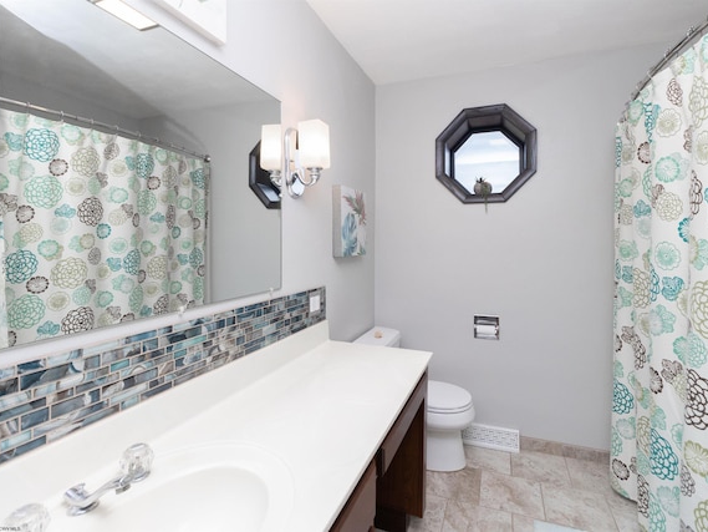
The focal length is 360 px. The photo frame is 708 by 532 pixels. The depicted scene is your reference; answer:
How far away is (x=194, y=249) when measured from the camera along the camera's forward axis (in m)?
1.12

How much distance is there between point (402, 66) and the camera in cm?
225

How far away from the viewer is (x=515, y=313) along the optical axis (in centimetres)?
226

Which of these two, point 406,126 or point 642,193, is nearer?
point 642,193

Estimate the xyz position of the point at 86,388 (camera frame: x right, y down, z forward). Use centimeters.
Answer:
(-59, 27, 81)

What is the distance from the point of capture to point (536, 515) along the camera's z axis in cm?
171

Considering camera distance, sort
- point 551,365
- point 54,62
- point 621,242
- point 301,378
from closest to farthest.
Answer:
point 54,62 < point 301,378 < point 621,242 < point 551,365

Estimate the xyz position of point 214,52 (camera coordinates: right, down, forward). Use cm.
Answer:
(-44, -68, 116)

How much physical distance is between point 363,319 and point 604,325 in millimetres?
1449

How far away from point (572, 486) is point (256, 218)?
7.05 feet

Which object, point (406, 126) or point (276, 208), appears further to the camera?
point (406, 126)

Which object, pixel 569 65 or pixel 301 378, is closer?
pixel 301 378

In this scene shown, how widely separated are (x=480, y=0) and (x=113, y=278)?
6.12 feet

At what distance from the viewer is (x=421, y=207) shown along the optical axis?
246 cm

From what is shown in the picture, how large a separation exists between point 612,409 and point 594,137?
1.54m

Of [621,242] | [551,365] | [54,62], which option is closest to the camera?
[54,62]

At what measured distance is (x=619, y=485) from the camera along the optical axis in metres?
1.82

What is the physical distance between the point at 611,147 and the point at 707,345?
1.39m

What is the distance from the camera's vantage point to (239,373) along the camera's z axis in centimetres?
121

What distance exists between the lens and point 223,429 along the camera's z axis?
98cm

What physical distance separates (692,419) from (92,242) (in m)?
1.84

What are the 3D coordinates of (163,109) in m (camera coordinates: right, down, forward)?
(-0.53, -0.44, 1.01)

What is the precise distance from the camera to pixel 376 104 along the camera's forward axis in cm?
254
